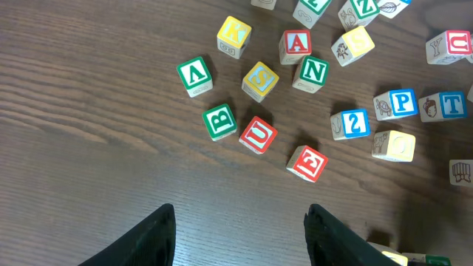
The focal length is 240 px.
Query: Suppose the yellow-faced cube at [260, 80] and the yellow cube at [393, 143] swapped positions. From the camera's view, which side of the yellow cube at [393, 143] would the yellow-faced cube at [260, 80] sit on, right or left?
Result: right
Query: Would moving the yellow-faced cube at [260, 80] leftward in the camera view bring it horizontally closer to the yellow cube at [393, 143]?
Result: no
